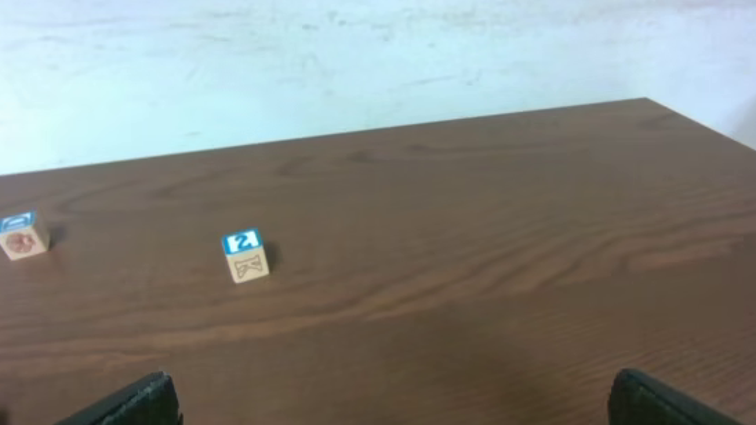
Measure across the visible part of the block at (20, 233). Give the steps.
Real span: about 3.7 cm
Endpoints: (16, 216), (27, 256)
Span in pixels = sqrt((27 - 16)^2 + (256 - 216)^2) = 41 px
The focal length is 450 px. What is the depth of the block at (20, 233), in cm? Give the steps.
Distance from the camera = focal length * real span / span in pixels = 450 * 3.7 / 41 = 40.6 cm
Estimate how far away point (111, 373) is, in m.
0.302
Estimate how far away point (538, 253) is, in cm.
38.6
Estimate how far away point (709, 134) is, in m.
0.567
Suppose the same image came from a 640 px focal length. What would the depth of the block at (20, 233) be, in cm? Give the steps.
Distance from the camera = focal length * real span / span in pixels = 640 * 3.7 / 41 = 57.8 cm
